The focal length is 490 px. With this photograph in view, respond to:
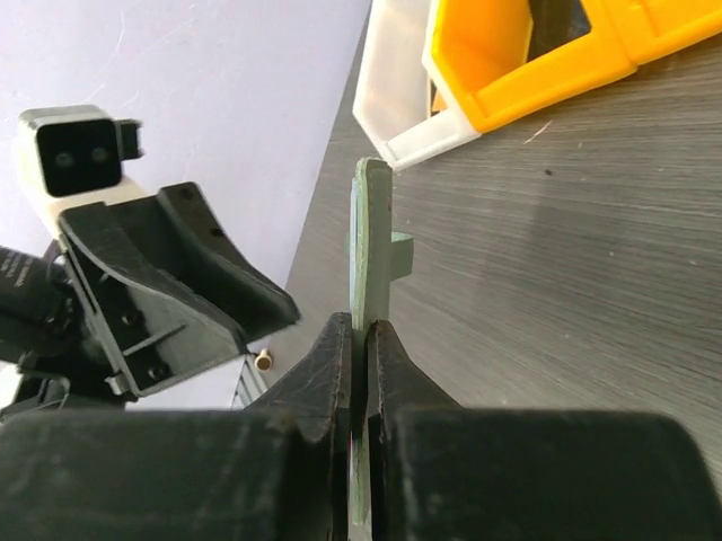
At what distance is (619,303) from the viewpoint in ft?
0.84

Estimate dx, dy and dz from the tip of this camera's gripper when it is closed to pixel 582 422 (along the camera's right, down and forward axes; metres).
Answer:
(0.015, -0.007, -0.116)

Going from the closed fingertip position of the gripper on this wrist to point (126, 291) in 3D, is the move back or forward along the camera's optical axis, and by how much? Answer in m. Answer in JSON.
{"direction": "forward", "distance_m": 0.092}

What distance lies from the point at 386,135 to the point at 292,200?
377 mm

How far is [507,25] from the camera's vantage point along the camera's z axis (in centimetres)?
35.0

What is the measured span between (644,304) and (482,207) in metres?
0.15

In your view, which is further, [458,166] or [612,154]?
[458,166]

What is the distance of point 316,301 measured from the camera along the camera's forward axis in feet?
2.04

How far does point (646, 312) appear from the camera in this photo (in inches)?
9.49

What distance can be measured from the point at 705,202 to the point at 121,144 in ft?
1.01

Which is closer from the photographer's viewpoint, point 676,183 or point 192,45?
point 676,183

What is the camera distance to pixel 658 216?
0.808ft

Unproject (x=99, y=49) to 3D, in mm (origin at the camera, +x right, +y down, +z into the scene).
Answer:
(-341, -290, 642)

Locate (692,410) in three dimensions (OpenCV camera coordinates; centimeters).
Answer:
(14.9, 6.3, 21.3)

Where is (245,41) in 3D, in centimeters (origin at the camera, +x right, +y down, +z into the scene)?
(-16.7, -33.3, 70.9)

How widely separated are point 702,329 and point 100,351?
340 millimetres

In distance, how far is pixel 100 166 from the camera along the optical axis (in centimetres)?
27.4

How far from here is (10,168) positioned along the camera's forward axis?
2.083 feet

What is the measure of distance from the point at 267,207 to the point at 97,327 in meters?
0.54

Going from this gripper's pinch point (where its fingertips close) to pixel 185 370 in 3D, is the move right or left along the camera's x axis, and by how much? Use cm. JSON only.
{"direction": "left", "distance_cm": 8.3}

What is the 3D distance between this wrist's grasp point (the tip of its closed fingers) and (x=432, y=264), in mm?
274

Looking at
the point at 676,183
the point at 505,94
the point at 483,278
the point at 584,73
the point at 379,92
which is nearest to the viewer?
the point at 676,183

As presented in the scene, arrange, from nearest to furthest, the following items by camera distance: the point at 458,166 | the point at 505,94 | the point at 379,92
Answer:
the point at 505,94, the point at 458,166, the point at 379,92

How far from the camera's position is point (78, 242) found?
232 millimetres

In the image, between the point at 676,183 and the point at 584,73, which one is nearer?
the point at 676,183

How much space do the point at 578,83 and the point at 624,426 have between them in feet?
0.94

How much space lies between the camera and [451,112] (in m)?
0.35
